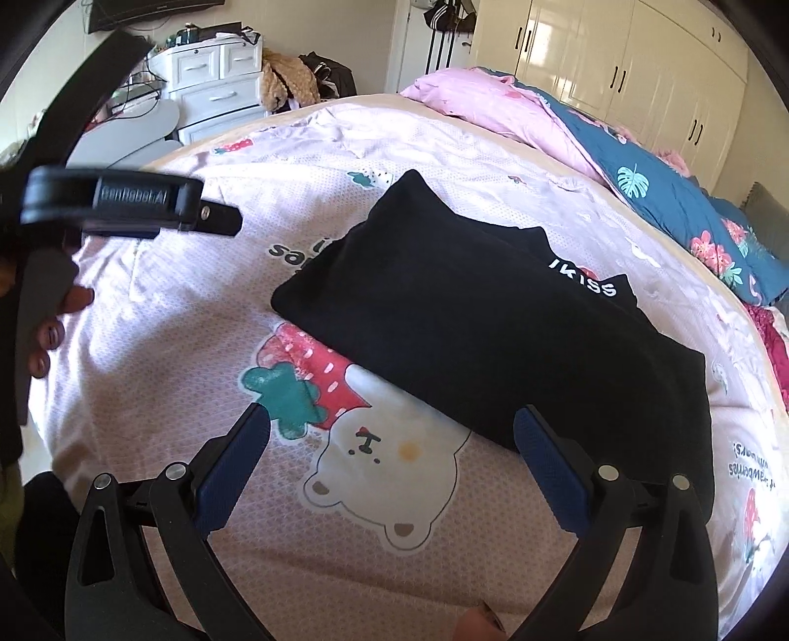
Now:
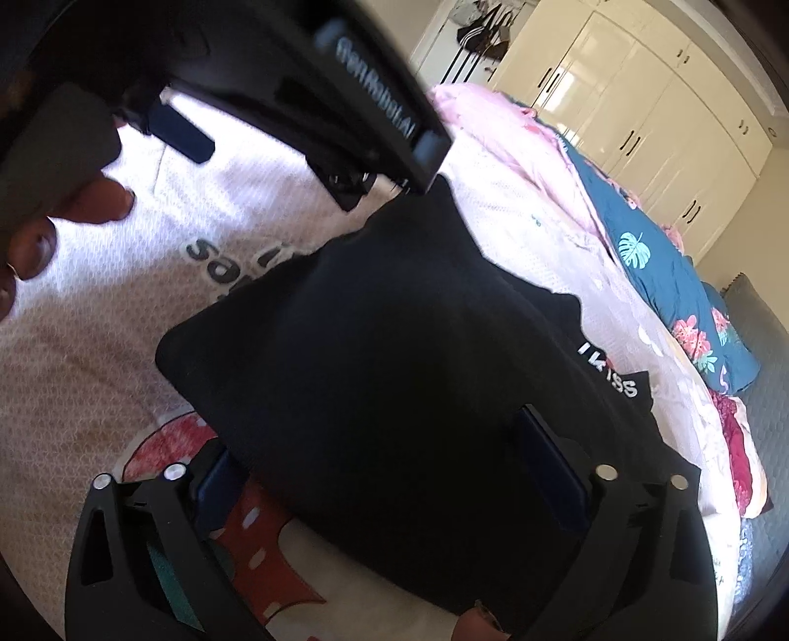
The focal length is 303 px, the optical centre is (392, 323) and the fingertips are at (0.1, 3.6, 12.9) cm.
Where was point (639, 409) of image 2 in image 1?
[624, 307]
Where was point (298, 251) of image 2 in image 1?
[335, 239]
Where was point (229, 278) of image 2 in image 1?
[299, 261]
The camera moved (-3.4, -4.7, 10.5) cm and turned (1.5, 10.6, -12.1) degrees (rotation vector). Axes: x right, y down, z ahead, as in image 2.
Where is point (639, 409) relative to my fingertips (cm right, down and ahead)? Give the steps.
Match in image 1: (624, 307)
Lens distortion: too large to triangulate
Depth ~ 20.7 cm
Right of the camera ~ 23.5 cm
Down from the camera ~ 8.2 cm
Offset = (right, down, depth) - fingertips = (23.5, 8.2, 20.7) - (0.1, 3.6, 12.9) = (23.4, 4.6, 7.8) cm
If I closed now, would that point be between the fingertips? no
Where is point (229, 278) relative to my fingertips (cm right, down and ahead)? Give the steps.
Match in image 1: (299, 261)
Lens distortion: large, but it has little effect on this depth
Corrected for the turn = (299, 261) rotated by (-1.5, -10.6, 12.1) degrees = (250, 239)
Disparity in y = 239 - 278 = -39 px
Pixels from centre = 239 - 323 = -84 px
Depth = (focal length * move down - pixels from centre * move ahead) / disparity = (303 * (-4.7) - (-84) * 10.5) / (-39) = (-1424.1 - (-882)) / (-39) = -542.1 / (-39) = 13.9 cm
Right of the camera ~ -8.4 cm
Down from the camera ~ -2.3 cm
Offset = (right, down, depth) - fingertips = (-8.4, -2.3, 13.9) - (0.1, 3.6, 12.9) = (-8.5, -5.9, 1.0) cm
If I closed now, would that point be between the fingertips? no
